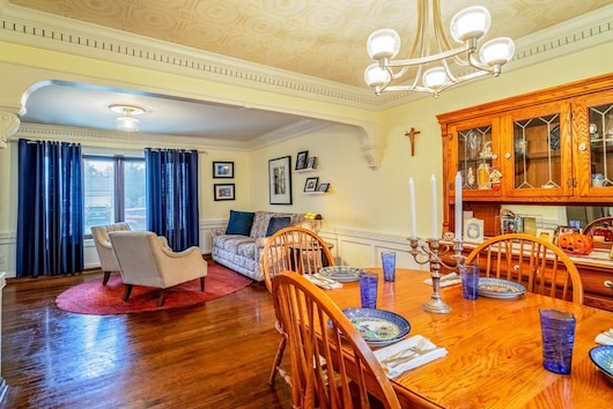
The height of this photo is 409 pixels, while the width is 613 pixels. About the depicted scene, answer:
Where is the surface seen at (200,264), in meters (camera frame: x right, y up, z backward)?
(-1.32, -0.74, -4.00)

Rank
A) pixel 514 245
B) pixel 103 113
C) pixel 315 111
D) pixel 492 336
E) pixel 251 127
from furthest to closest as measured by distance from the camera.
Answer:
1. pixel 251 127
2. pixel 103 113
3. pixel 315 111
4. pixel 514 245
5. pixel 492 336

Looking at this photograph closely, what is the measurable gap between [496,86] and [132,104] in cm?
386

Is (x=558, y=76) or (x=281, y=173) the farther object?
(x=281, y=173)

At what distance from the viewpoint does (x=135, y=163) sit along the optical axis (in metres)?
5.85

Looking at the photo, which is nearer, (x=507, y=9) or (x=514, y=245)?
(x=507, y=9)

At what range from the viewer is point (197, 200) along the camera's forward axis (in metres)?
6.09

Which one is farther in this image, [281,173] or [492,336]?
[281,173]

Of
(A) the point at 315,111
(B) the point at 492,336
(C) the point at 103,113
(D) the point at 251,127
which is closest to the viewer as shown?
(B) the point at 492,336

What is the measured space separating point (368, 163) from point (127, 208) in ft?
14.7

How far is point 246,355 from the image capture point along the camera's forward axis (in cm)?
243

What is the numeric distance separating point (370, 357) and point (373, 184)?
10.6 feet

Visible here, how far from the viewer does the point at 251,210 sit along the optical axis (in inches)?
268

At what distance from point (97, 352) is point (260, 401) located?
1496 mm

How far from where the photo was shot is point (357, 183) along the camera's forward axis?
4.04 meters

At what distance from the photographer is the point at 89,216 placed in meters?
5.49

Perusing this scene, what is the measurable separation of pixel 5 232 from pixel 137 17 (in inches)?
180

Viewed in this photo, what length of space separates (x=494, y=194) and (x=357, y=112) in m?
1.69

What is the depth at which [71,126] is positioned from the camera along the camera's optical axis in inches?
197

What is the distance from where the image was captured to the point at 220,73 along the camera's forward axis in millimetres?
2607

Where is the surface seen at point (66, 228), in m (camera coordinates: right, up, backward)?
(-3.72, -0.36, -4.98)

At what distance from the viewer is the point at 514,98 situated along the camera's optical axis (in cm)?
225

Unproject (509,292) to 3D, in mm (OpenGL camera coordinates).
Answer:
(886, -385, -1386)
